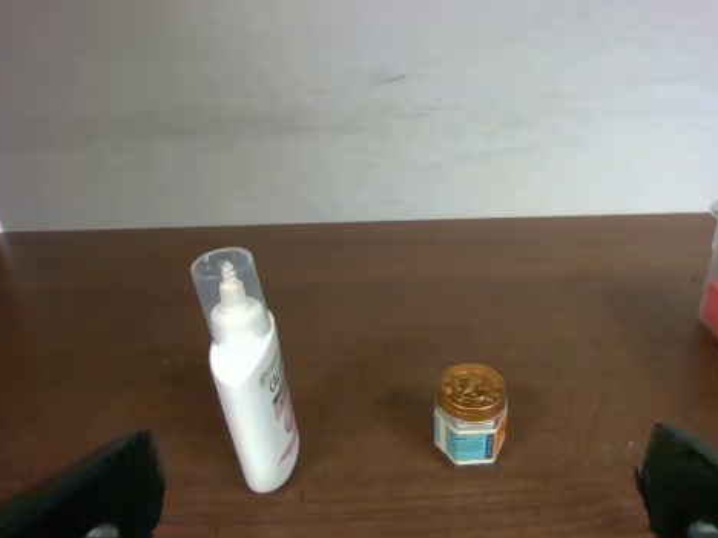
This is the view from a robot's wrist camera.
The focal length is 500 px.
<question>What horizontal direction, left or right, takes the jar at 471,400 to the bottle at 246,357 in this picture?</question>
<answer>Left</answer>
<question>Does the jar at 471,400 exceed the width that fits between gripper fingers opened to 18 mm? (Y/N)</question>
<answer>Y</answer>
<question>Is the bottle at 246,357 too wide for a parallel gripper with a 50 mm stroke? (Y/N)</question>
<answer>N</answer>
